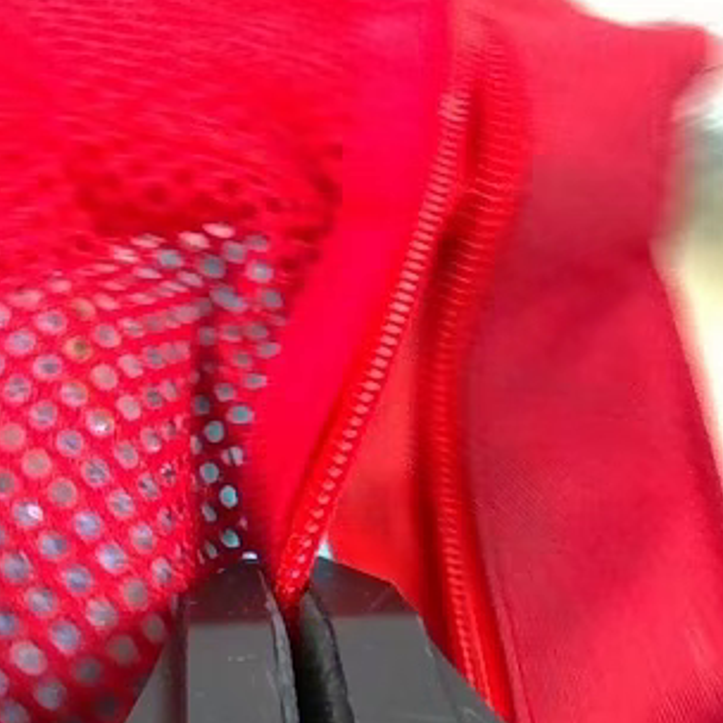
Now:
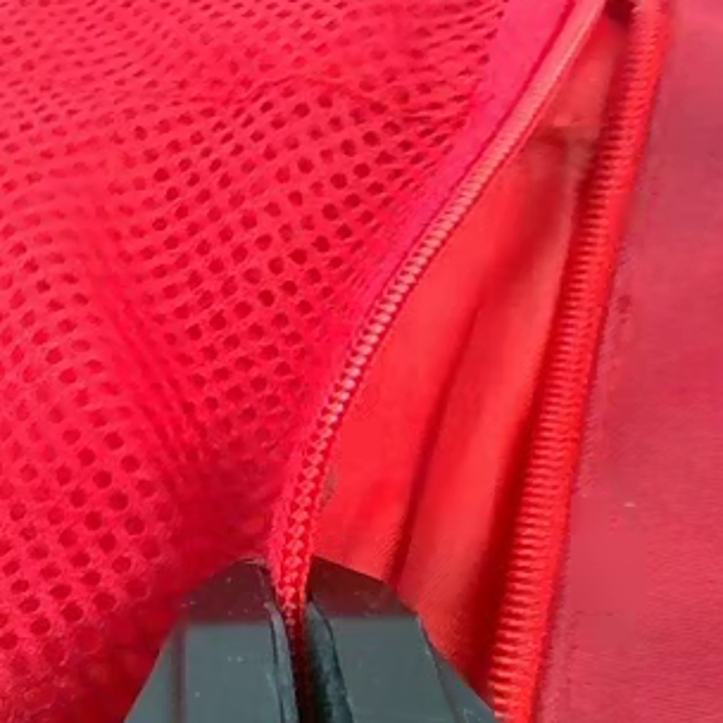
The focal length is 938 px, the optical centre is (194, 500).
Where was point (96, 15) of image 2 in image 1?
out of view
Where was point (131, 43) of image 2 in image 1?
out of view
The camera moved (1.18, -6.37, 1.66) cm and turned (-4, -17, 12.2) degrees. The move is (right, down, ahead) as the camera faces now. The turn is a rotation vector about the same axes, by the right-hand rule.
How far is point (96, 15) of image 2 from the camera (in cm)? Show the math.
In image 1: out of view, so can't triangulate
Depth by eye: about 15.7 cm
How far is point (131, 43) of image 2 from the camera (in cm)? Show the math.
In image 1: out of view, so can't triangulate
Depth by eye: about 15.0 cm
